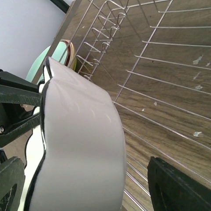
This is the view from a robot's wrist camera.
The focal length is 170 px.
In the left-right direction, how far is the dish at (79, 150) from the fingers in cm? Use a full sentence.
The sideways correction needed to align the end effector with the dish at (79, 150) is 0.3 cm left.

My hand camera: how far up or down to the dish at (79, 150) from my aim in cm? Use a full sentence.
Looking through the wrist camera, the vertical separation between the gripper's forward line and the dish at (79, 150) is 2.6 cm up.

